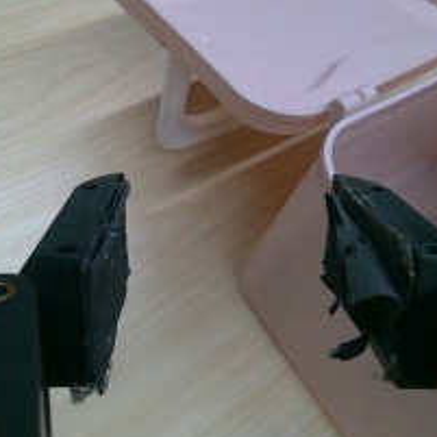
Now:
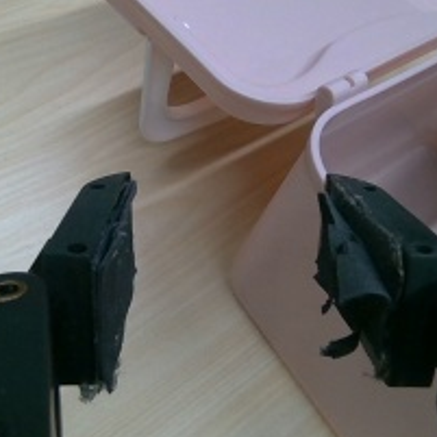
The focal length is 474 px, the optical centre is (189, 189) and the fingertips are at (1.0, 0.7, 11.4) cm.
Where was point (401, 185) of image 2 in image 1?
[409, 192]
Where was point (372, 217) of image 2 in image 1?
[380, 218]
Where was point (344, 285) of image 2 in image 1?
[353, 287]
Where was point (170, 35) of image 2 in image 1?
[189, 47]
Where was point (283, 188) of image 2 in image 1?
[296, 193]
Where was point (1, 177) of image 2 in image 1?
[23, 180]
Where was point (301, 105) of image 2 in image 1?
[313, 116]
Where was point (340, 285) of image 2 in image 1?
[349, 287]
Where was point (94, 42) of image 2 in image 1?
[113, 51]
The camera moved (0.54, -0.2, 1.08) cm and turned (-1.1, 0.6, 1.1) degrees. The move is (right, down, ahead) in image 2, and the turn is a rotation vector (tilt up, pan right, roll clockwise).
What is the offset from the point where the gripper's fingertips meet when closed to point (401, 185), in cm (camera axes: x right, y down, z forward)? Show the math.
Match in image 1: (409, 192)
Lens distortion: small
Corrected for the turn = (409, 192) rotated by (1.1, -0.6, -1.1) degrees = (403, 179)
Parallax in y = 179 − 185 = -6 px, too small to triangulate
Depth ≈ 32.4 cm
Right of the camera = (x − centre x) × depth ÷ focal length = (401 − 189) × 32.4 ÷ 474 = 14.5 cm
Down from the camera = (y − centre y) × depth ÷ focal length = (185 − 189) × 32.4 ÷ 474 = -0.3 cm
Offset = (right, down, depth) − fingertips = (14.5, -0.3, 32.4) − (1.0, 0.7, 11.4) = (13.5, -1.0, 21.0) cm
Between the fingers? no
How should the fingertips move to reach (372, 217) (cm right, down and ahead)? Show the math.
Match in image 1: (380, 218)
Lens distortion: small
Corrected for the turn = (380, 218) rotated by (1.1, -0.6, -1.1) degrees = (375, 205)
Parallax in y = 205 − 217 = -12 px
Pixels from centre = 205 − 189 = 16 px
Depth = (focal length × move down − pixels from centre × move ahead) ÷ parallax = (474 × (-0.2) − 16 × 1.08) ÷ (-12) = (-94.8 − 17.28) ÷ (-12) = -112.08 ÷ (-12) = 9.3 cm
Right of the camera = (x − centre x) × depth ÷ focal length = (372 − 189) × 9.3 ÷ 474 = 3.6 cm
Down from the camera = (y − centre y) × depth ÷ focal length = (217 − 189) × 9.3 ÷ 474 = 0.5 cm
Offset = (right, down, depth) − fingertips = (3.6, 0.5, 9.3) − (1.0, 0.7, 11.4) = (2.6, -0.2, -2.1) cm
Between the fingers? maybe
